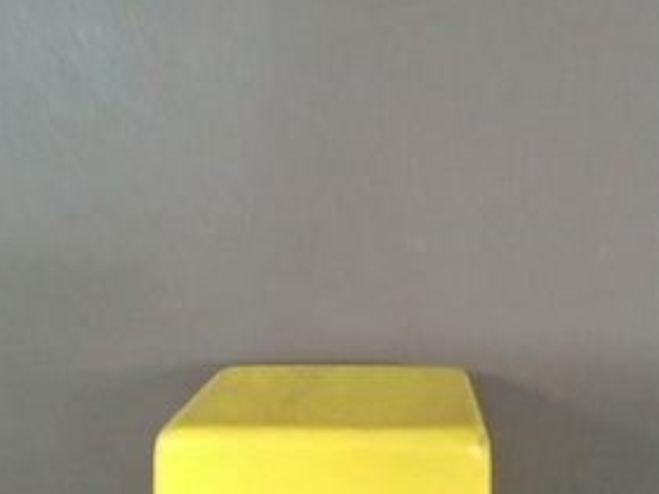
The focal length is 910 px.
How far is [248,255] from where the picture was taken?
0.191 meters

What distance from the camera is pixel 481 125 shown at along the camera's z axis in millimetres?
186

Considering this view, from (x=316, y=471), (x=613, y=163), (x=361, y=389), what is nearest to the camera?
(x=316, y=471)

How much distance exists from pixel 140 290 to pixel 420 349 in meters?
0.060

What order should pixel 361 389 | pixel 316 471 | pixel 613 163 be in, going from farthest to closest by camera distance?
pixel 613 163, pixel 361 389, pixel 316 471

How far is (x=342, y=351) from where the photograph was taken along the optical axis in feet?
0.624

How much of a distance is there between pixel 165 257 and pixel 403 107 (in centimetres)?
5.8

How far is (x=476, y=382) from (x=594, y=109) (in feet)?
0.201

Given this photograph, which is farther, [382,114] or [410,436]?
[382,114]

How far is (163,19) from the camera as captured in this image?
0.191 m

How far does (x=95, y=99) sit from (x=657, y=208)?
0.118 metres

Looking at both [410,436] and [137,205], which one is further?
[137,205]

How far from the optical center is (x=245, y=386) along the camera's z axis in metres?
0.166

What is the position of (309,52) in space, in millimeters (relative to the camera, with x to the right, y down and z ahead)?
(-4, -39, 189)

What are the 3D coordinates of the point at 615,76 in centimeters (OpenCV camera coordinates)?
(5.8, -3.5, 18.4)

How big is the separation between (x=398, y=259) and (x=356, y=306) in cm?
1.3

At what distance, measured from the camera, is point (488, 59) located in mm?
186

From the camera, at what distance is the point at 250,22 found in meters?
0.190

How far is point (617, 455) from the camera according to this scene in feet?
0.609

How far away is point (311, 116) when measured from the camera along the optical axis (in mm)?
189

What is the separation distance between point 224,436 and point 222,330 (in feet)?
0.199

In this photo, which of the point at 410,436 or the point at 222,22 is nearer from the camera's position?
the point at 410,436

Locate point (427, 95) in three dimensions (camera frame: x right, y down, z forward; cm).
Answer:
(2.0, -3.1, 18.7)
